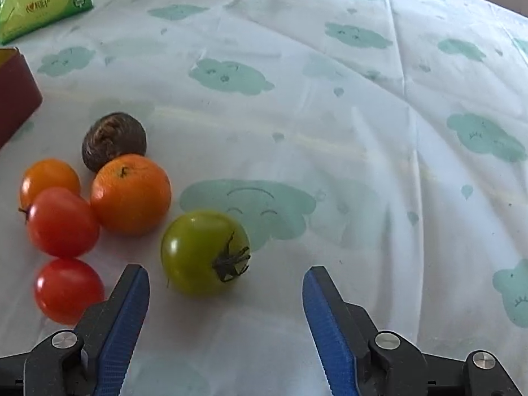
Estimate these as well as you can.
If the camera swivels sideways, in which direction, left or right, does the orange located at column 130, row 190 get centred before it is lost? left
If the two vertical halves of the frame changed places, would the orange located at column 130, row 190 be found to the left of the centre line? no
